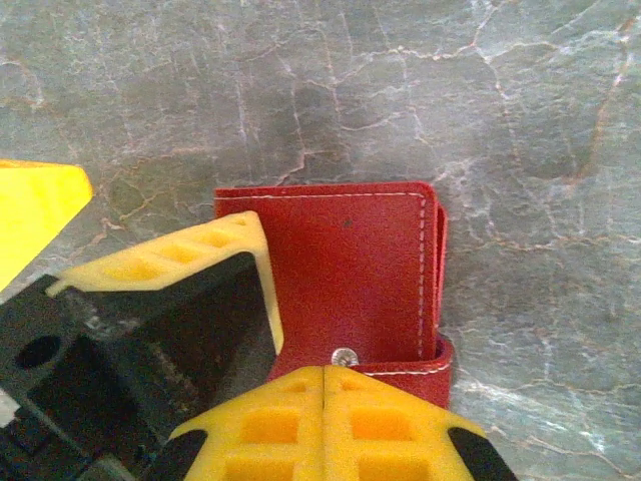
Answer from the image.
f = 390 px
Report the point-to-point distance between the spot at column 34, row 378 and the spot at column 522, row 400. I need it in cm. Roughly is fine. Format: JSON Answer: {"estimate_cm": 12}
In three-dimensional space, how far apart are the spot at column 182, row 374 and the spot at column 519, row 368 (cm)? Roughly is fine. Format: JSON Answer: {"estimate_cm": 9}
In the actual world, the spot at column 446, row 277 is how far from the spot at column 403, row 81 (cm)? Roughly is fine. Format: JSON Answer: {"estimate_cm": 6}
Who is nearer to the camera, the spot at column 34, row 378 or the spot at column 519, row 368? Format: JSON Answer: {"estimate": "spot at column 34, row 378"}
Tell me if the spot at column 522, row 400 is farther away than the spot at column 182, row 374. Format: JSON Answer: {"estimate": true}
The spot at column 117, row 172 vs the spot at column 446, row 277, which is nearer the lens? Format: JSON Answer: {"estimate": "spot at column 446, row 277"}
